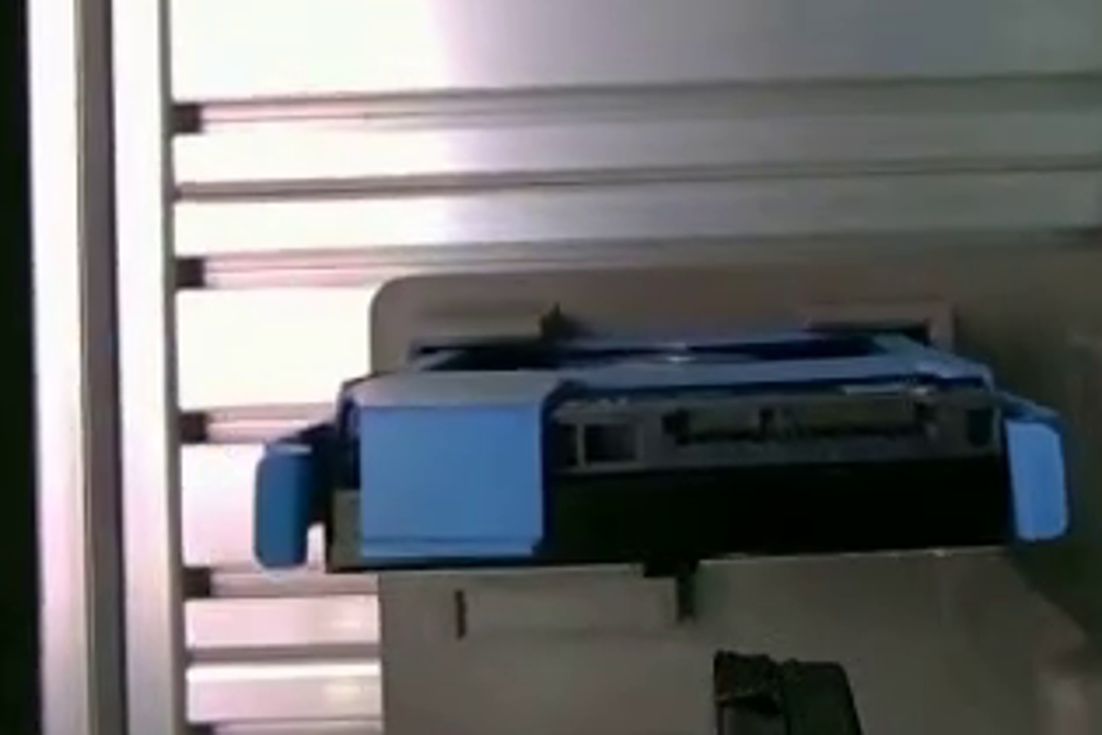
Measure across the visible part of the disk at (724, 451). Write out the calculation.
Physical size ≈ 11.3 cm
Endpoints: (257, 468), (1065, 440)
Apparent size = √((1065 − 257)² + (468 − 440)²) = 808 px
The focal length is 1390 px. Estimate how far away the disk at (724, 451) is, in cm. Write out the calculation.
Depth = focal length × physical size ÷ apparent size = 1390 × 11.3 ÷ 808 = 19.4 cm
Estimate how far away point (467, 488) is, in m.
0.198
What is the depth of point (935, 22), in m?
0.362
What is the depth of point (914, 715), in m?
0.350
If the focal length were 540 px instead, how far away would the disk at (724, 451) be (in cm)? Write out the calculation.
Depth = focal length × physical size ÷ apparent size = 540 × 11.3 ÷ 808 = 7.6 cm
